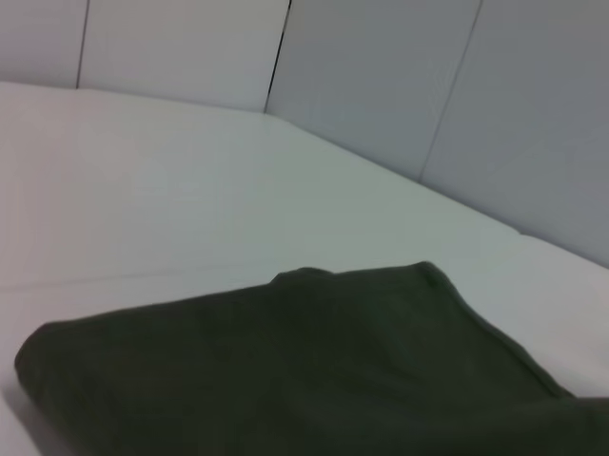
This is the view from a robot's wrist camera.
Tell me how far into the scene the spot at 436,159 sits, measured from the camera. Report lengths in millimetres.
942 millimetres.

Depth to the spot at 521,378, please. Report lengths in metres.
0.392 metres.

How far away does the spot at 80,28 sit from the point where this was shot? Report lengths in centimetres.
88.5 centimetres.

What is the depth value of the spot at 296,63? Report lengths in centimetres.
111.6 centimetres.

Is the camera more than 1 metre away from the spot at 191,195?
No.

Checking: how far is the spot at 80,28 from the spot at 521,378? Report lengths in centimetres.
79.9 centimetres.

